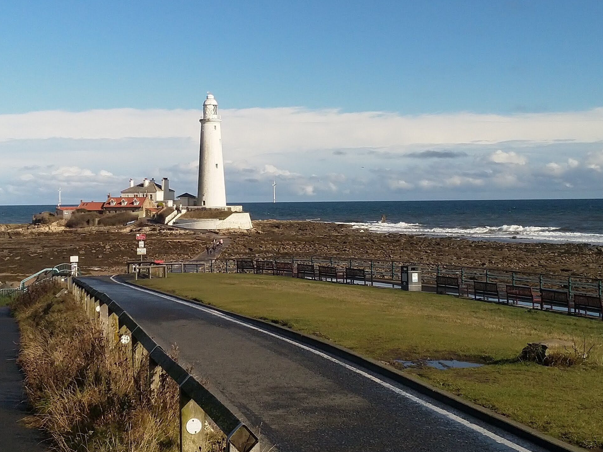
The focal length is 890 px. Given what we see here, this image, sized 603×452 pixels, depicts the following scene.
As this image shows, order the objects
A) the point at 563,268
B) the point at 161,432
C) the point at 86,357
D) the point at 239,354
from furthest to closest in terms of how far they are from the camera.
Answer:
the point at 563,268
the point at 239,354
the point at 86,357
the point at 161,432

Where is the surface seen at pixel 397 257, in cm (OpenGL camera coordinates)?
(673, -223, -6327)

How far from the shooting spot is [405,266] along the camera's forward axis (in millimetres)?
32910

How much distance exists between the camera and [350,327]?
18.3m

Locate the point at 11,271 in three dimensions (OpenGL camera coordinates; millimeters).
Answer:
(-17914, -2821, -54240)

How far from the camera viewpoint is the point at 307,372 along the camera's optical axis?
13.1 m

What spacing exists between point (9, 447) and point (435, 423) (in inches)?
176

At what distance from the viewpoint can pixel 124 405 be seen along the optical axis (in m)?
8.56

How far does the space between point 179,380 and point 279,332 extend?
11.6 meters

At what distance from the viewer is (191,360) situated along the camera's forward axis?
13940 millimetres

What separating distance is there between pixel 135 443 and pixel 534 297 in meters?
20.7

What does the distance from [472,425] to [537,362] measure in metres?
4.29

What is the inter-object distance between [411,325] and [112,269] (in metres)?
34.9

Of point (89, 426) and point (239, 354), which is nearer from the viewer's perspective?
point (89, 426)

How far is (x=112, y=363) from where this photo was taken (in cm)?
1005

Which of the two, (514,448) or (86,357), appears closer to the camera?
(514,448)

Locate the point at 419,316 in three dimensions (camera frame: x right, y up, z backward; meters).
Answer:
(2.74, -2.11, -21.13)

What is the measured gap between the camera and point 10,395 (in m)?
11.7

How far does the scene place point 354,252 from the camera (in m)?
69.2

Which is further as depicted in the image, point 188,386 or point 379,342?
point 379,342

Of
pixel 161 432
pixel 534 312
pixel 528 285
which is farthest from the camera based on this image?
pixel 528 285

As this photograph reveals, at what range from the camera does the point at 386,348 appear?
50.1 feet

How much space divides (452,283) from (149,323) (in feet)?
50.2
